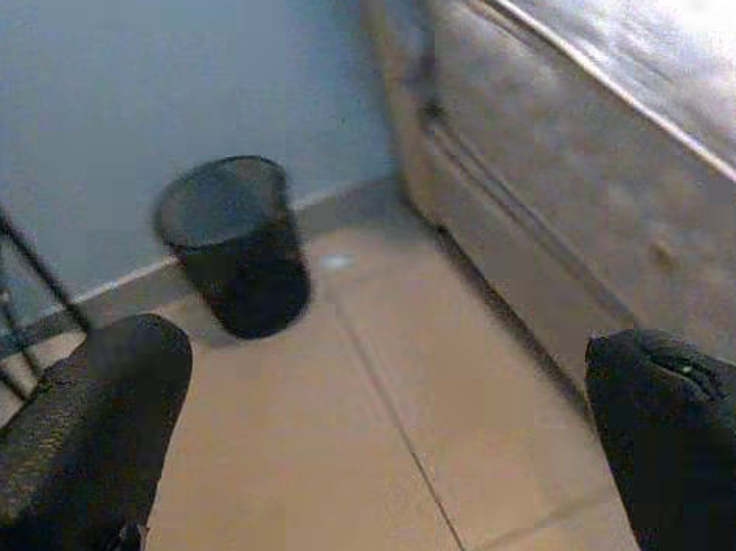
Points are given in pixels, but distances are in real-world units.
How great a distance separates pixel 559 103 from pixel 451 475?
0.53 meters

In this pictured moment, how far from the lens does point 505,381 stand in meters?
0.99

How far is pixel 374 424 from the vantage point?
3.256ft

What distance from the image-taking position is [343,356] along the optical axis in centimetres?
110.4

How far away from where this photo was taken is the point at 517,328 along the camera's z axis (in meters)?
1.06

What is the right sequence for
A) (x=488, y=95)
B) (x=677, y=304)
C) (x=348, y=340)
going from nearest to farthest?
(x=677, y=304)
(x=488, y=95)
(x=348, y=340)

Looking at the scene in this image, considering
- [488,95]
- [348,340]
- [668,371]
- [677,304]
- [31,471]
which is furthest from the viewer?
[348,340]

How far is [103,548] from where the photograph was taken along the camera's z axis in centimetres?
6.7

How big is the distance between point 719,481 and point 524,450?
894 millimetres

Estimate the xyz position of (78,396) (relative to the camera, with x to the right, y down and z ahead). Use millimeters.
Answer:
(-33, 14, 70)

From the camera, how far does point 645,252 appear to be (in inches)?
25.07

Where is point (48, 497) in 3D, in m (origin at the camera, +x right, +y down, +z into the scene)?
(-0.031, 0.021, 0.058)

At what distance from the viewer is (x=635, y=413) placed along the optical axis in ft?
0.28

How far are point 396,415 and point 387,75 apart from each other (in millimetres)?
567

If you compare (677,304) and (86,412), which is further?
(677,304)

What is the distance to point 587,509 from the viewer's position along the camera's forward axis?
0.84 meters

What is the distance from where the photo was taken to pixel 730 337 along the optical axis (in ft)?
1.85

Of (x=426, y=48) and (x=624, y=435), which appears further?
(x=426, y=48)

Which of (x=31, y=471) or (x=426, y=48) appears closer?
(x=31, y=471)

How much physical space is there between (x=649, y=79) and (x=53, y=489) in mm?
602

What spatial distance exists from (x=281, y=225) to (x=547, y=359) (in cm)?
49.0

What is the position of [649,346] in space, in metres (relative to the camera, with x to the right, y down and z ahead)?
(0.038, 0.010, 0.087)

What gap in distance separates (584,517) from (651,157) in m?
0.50
